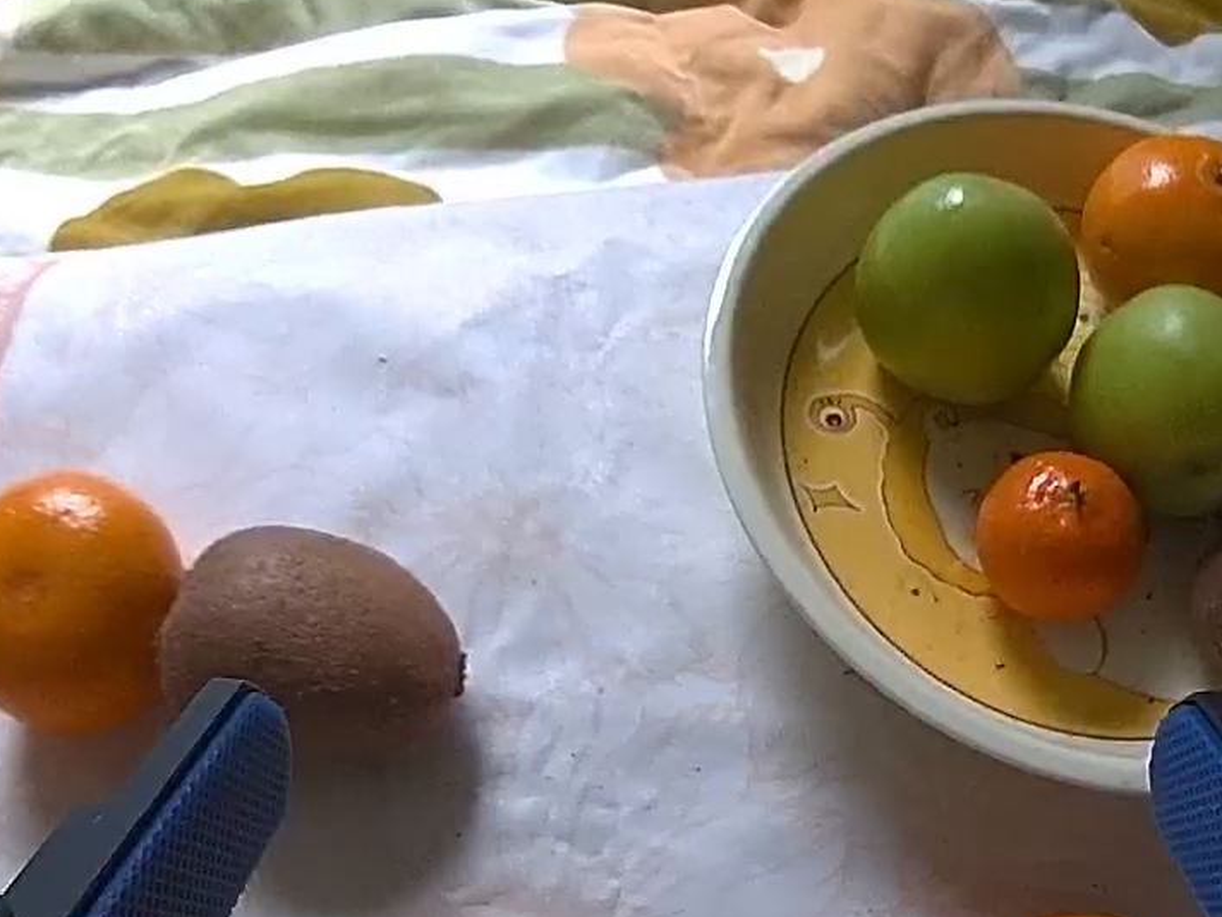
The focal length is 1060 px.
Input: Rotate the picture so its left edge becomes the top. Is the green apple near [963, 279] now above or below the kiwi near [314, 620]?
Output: below
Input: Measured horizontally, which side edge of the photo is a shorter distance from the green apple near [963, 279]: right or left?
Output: right
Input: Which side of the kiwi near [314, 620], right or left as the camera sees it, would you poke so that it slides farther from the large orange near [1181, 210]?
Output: right
